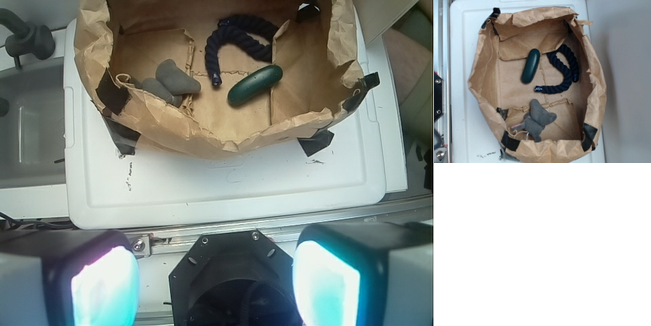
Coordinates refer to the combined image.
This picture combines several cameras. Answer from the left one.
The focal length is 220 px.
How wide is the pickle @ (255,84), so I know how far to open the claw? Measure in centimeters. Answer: 2.7
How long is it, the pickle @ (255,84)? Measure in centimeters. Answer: 7.4
